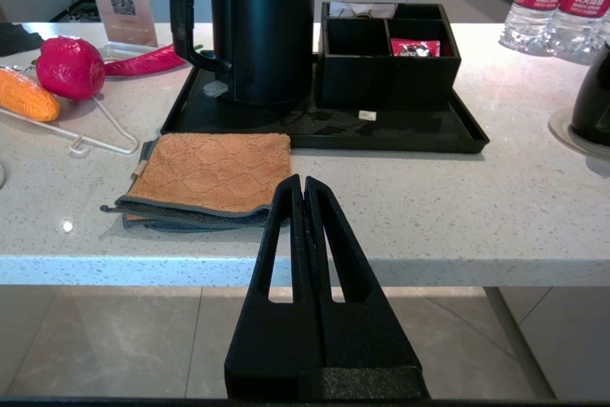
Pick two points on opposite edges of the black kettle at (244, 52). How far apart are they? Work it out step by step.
Physical span ~ 17.0 cm
Edges: (175, 52), (312, 52)
Apparent span = 312 - 175 = 137 px
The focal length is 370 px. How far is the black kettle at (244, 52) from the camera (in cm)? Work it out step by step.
Depth = focal length * physical span / apparent span = 370 * 17.0 / 137 = 45.9 cm
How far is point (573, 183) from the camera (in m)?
0.37
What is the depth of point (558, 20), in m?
0.59
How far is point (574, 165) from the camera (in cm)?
39.4
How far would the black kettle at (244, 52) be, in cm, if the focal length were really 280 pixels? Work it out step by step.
Depth = focal length * physical span / apparent span = 280 * 17.0 / 137 = 34.7 cm
